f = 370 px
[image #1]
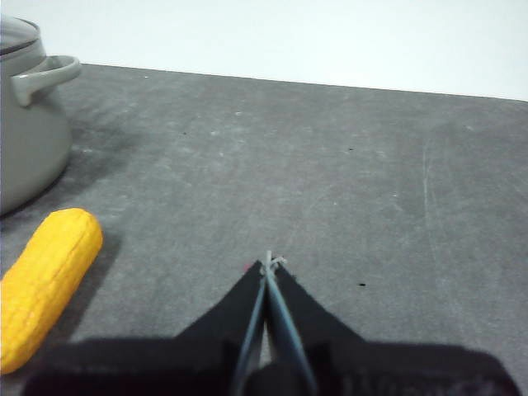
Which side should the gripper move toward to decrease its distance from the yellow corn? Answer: Left.
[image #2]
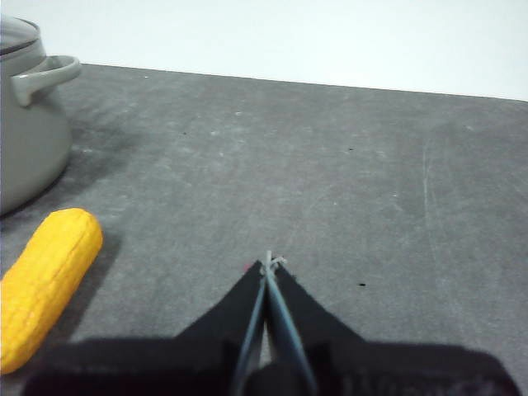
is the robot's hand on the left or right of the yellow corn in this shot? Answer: Right.
